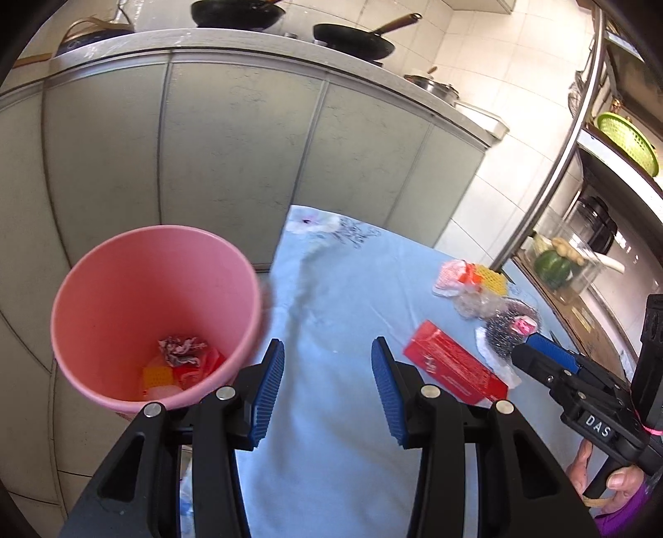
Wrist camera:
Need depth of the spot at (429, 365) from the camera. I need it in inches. 9.2 inches
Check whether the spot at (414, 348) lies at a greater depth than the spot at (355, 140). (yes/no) no
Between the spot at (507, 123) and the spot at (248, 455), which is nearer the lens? the spot at (248, 455)
